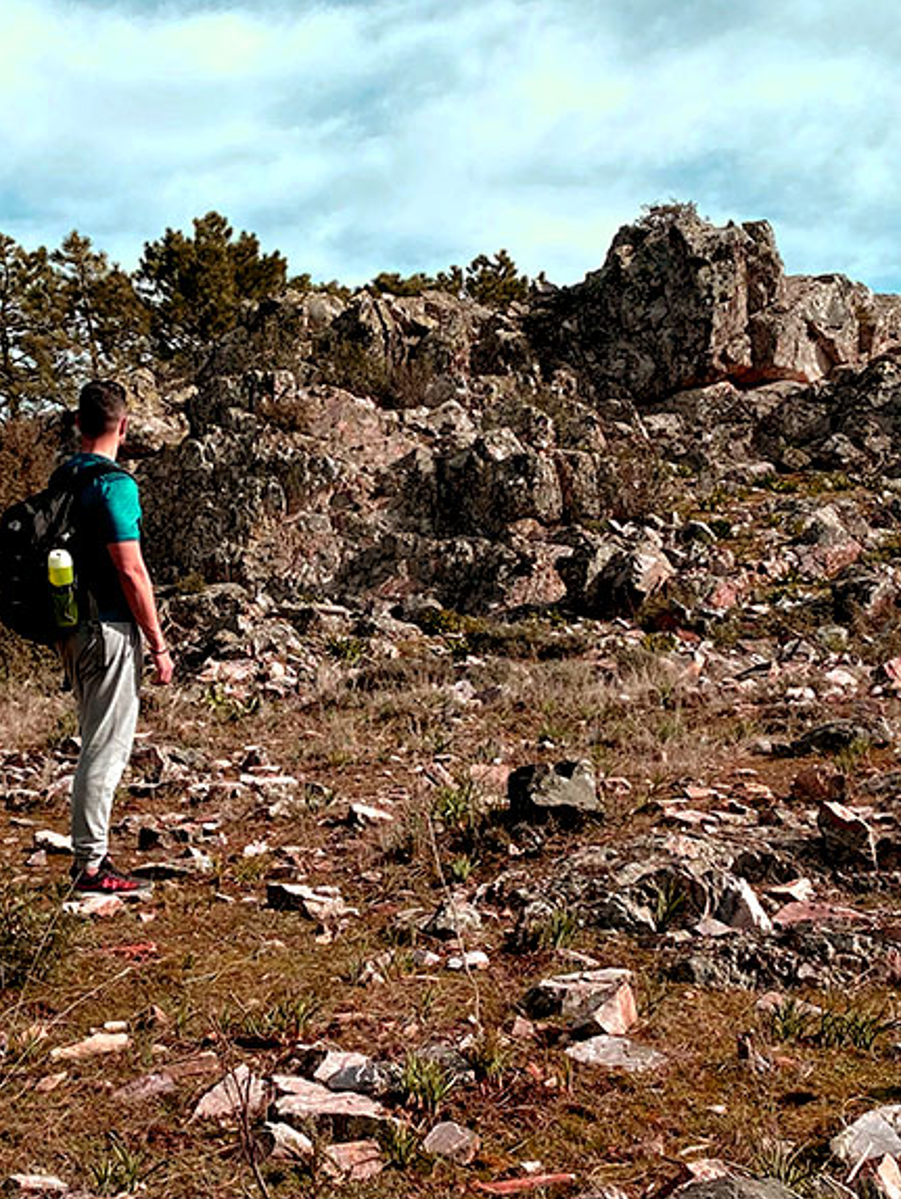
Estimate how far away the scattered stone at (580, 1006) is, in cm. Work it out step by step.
Endpoints: (522, 1003), (637, 1001)
Real size ≈ 38.0 cm
Size in the image = √((637 − 522)² + (1003 − 1001)²) = 115 px
Focal length ≈ 1390 px
Distance from the camera = focal length × real size / size in the image = 1390 × 38.0 / 115 = 459.3 cm
